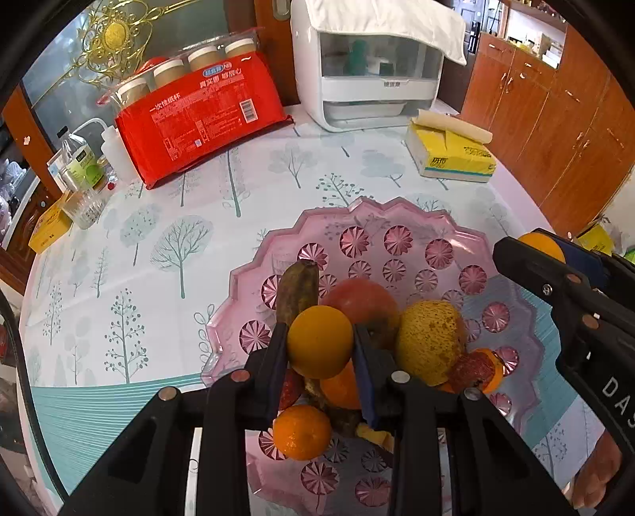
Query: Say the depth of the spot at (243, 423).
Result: Roughly 0.066 m.
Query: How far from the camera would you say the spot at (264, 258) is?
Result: Roughly 0.195 m.
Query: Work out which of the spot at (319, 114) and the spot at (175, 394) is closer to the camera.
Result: The spot at (175, 394).
